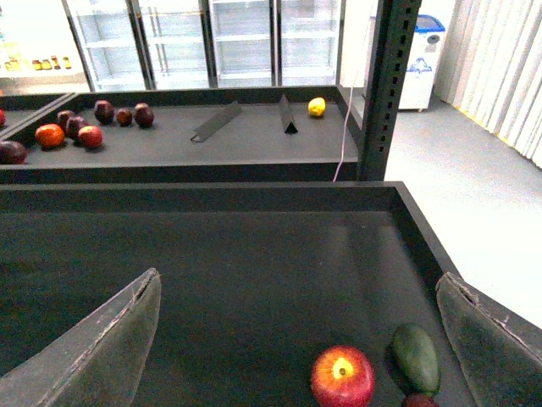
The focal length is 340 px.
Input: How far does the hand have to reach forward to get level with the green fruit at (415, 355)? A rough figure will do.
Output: 22cm.
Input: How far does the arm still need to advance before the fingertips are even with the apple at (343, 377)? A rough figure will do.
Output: 18cm.
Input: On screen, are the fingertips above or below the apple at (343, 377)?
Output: Above.
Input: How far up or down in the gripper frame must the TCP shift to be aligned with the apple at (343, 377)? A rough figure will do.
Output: Down 32cm.
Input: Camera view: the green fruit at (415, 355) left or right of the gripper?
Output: Right.
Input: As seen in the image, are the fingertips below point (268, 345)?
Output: No.
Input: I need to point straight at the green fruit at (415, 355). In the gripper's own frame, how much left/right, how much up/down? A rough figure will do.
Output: Right 19cm / down 33cm.
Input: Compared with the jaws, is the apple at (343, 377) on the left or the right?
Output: Right.
